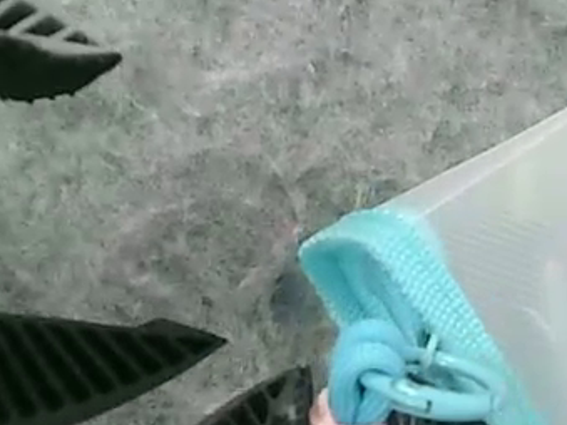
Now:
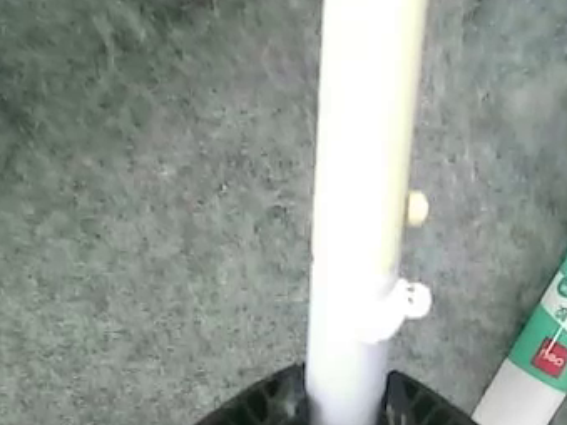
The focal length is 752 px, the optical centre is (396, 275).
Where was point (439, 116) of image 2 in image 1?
hidden
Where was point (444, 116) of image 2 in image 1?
hidden
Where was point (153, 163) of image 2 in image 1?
out of view
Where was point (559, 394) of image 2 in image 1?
out of view
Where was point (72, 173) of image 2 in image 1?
out of view
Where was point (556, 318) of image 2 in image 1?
out of view
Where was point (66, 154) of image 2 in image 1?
out of view
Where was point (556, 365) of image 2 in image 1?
out of view
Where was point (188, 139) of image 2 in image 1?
out of view
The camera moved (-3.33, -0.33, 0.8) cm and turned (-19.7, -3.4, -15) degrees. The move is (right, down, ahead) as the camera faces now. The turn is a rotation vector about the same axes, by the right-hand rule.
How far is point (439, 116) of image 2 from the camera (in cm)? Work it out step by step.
In image 1: hidden, so can't triangulate
Depth by eye ≈ 21.2 cm
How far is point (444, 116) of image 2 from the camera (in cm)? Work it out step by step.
In image 1: hidden, so can't triangulate
Depth by eye ≈ 21.2 cm
